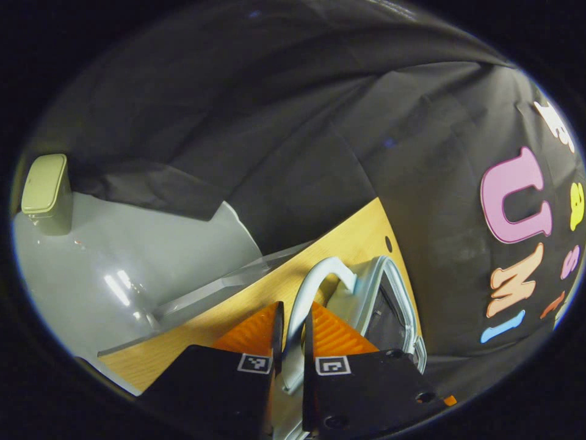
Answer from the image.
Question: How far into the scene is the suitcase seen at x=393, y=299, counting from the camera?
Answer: 24.2 centimeters

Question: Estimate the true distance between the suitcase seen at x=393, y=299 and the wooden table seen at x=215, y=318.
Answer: 25.0 centimeters

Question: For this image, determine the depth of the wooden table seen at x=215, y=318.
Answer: 11.0 centimeters

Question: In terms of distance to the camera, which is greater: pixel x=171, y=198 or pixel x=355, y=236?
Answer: pixel x=171, y=198

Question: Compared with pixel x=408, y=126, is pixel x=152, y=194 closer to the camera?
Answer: nope

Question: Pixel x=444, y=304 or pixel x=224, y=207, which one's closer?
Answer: pixel x=444, y=304

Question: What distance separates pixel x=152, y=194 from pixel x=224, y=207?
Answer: 41.2 centimeters

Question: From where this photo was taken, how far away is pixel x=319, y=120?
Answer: 56.9 centimeters

